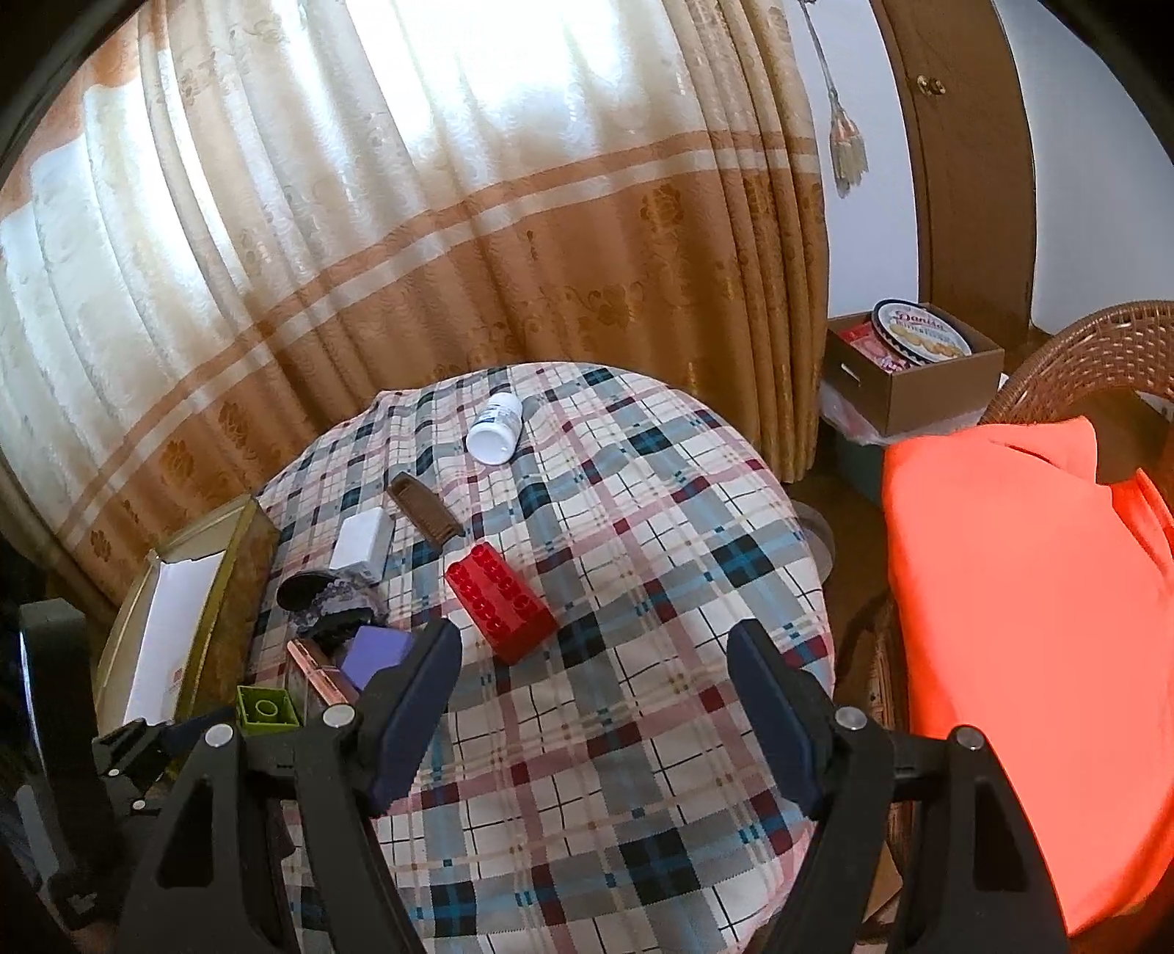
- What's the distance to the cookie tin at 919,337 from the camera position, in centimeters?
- It's 71 cm away.
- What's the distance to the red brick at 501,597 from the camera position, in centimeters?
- It's 21 cm away.
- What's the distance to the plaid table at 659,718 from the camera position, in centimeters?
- It's 15 cm away.
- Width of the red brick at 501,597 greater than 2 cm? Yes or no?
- yes
